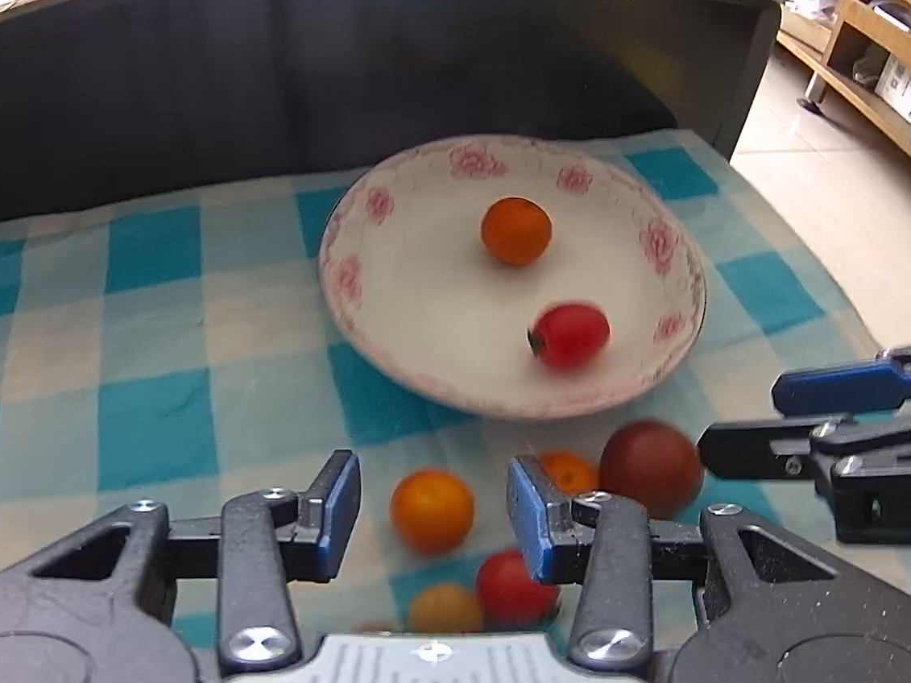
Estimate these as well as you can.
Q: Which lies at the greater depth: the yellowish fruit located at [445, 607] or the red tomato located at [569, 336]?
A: the red tomato
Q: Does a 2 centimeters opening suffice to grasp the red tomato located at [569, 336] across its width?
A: no
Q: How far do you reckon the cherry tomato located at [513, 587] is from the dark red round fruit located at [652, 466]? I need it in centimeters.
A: approx. 6.7 centimeters
